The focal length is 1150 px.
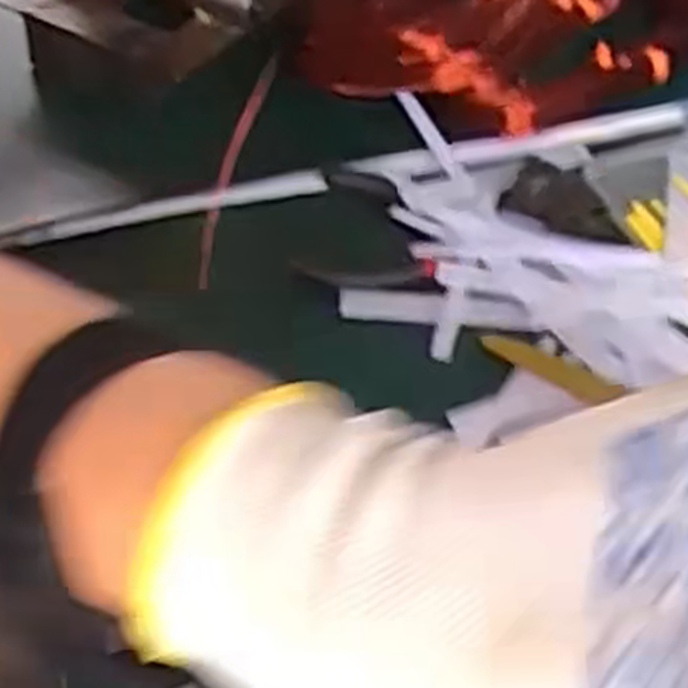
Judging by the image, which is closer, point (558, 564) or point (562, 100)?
point (558, 564)

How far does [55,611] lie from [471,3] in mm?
404

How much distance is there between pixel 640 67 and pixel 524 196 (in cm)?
10.8

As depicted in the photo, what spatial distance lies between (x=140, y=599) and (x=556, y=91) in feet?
1.512

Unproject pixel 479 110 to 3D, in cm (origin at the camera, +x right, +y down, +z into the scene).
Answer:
(6.5, -11.3, 58.3)

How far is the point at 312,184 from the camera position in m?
0.568

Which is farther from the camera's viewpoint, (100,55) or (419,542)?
(100,55)

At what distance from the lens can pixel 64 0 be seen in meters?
0.626

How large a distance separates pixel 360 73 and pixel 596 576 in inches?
17.51

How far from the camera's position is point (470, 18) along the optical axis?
616 millimetres

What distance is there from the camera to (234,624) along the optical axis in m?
0.192

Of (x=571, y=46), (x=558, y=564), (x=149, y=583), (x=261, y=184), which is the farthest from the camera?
(x=571, y=46)

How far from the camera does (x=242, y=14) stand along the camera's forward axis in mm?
597

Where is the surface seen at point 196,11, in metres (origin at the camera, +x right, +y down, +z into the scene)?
(-0.075, -0.168, 0.596)

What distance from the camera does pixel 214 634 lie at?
0.195 m

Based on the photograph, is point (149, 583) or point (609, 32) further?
point (609, 32)

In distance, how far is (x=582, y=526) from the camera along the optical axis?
16.6 centimetres

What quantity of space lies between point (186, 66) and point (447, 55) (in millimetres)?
130

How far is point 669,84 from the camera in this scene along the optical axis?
61.6 centimetres

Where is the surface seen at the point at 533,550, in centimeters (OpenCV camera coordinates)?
(2.7, 3.0, 16.7)

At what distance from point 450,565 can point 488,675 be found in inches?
0.77

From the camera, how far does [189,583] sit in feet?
0.648

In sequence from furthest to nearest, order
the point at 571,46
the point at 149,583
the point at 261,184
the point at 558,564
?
the point at 571,46 > the point at 261,184 > the point at 149,583 > the point at 558,564
